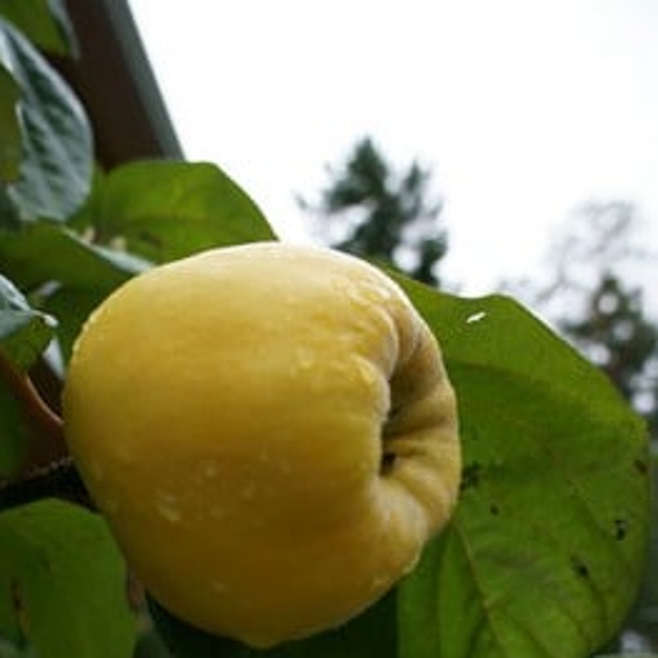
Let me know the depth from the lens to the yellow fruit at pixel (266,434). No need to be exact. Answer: 32 cm
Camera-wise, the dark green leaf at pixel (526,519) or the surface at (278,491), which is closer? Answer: the surface at (278,491)
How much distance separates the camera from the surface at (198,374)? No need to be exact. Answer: 32 cm
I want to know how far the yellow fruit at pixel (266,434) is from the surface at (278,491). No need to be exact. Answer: 1 cm
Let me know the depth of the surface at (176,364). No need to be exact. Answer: 32 cm
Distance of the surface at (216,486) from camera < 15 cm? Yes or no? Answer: no
